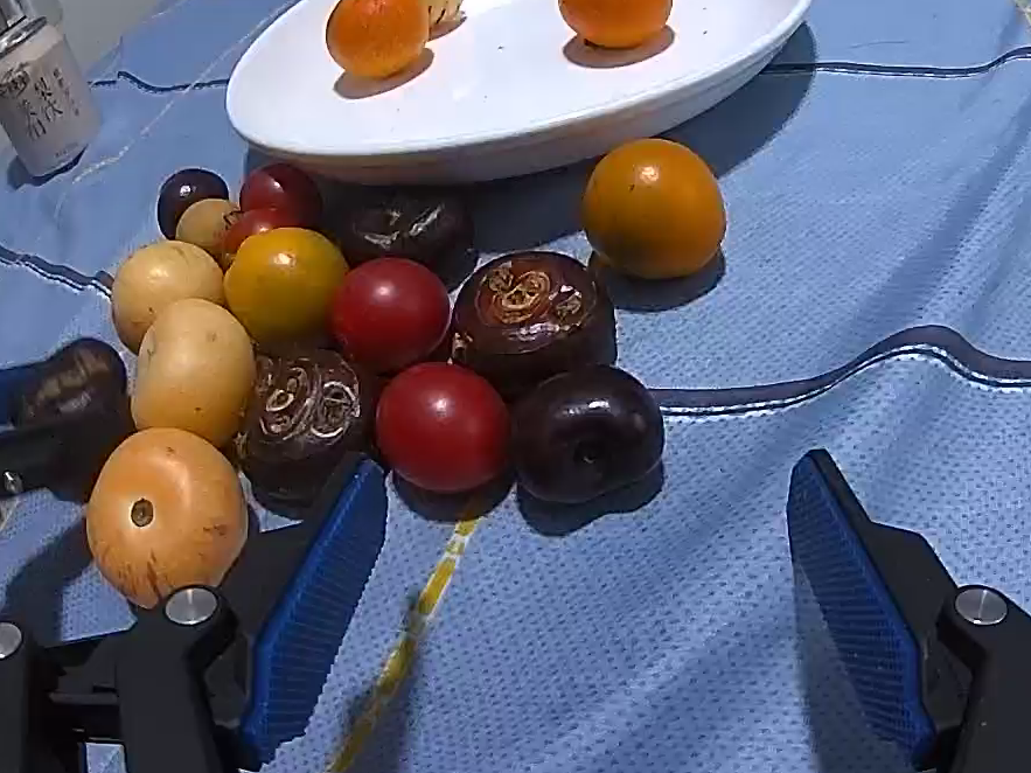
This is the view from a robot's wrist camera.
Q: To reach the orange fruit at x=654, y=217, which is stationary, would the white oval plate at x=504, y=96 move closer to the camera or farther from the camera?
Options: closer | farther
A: closer
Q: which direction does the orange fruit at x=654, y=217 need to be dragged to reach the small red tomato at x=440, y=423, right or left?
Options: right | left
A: left
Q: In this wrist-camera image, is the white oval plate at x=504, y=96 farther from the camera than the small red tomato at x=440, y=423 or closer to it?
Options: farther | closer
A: farther
